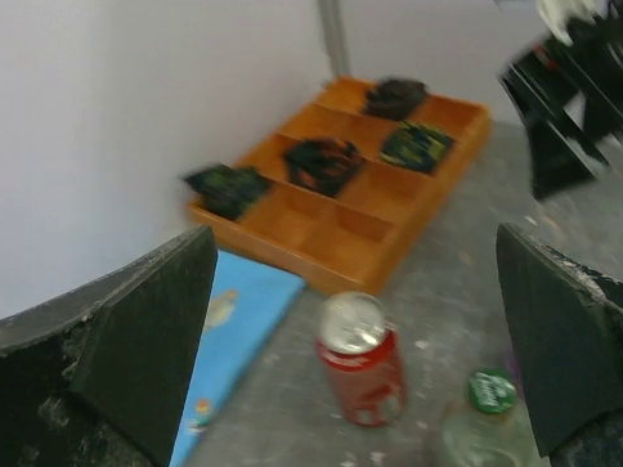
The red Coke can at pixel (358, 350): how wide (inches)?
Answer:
Looks like 2.2 in.
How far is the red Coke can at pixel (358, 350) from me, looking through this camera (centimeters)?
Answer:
Its depth is about 36.5 cm.
